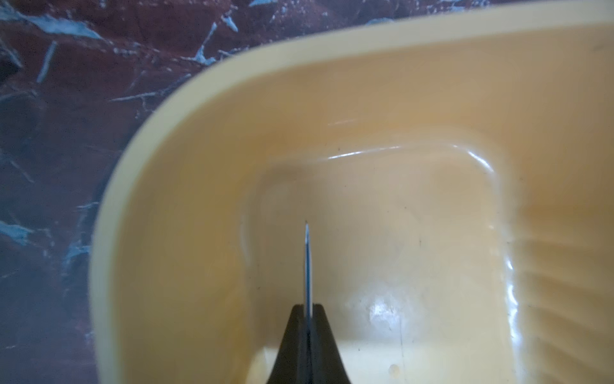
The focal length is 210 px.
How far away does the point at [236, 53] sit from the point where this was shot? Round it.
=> That's 11 centimeters.
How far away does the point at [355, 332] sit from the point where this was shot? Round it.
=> That's 11 centimeters.
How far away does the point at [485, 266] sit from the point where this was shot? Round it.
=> That's 11 centimeters.
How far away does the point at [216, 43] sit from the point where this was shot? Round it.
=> That's 11 centimeters.
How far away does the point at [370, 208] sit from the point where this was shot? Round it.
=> That's 11 centimeters.
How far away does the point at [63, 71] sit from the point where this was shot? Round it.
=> That's 11 centimeters.
